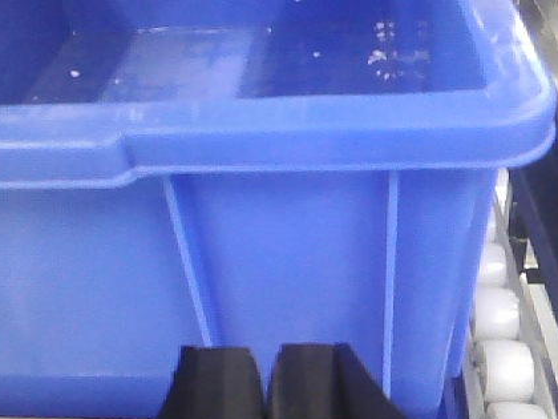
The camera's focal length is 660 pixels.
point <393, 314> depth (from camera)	23.2 cm
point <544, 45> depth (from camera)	54.1 cm
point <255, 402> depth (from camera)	9.6 cm
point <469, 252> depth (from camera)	21.7 cm
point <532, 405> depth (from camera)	31.4 cm
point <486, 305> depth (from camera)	35.3 cm
